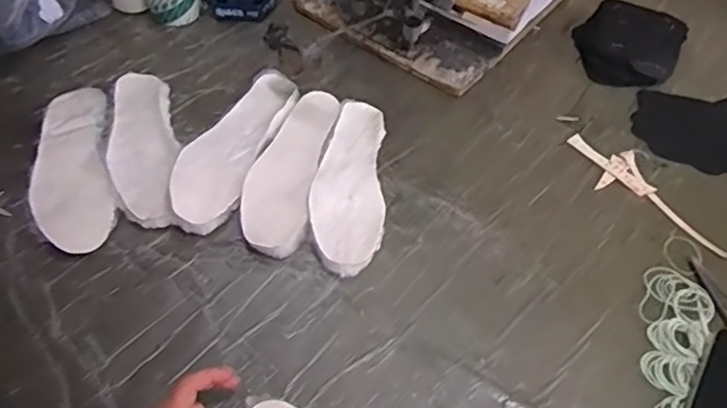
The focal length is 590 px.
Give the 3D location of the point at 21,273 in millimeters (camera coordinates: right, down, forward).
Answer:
(-388, 79, 675)

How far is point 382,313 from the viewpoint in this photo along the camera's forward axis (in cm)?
65.7

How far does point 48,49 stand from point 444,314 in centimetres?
75.2

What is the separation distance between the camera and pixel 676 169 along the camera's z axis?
2.604 ft

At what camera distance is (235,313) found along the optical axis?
0.652 m

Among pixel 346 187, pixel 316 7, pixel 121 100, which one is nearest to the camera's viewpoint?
pixel 346 187

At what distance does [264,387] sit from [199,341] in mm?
87

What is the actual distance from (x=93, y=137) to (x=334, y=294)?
0.394 meters

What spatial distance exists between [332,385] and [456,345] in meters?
0.139

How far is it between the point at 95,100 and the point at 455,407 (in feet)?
2.074

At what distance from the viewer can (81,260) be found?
2.248 feet

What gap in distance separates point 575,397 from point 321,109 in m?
0.489

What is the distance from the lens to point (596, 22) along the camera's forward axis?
0.961 meters

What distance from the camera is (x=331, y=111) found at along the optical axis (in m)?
0.835

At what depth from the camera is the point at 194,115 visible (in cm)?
87.6

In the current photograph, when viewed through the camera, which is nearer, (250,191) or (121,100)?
(250,191)

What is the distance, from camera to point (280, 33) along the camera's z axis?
32.32 inches

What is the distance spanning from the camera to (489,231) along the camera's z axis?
0.730 metres

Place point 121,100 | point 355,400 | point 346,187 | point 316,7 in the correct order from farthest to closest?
1. point 316,7
2. point 121,100
3. point 346,187
4. point 355,400

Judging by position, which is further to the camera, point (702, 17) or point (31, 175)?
point (702, 17)

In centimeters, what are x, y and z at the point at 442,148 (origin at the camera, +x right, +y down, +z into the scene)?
(10.8, -7.6, 81.1)

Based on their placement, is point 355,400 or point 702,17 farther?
point 702,17

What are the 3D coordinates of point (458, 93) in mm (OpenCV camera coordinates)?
(141, -164, 881)
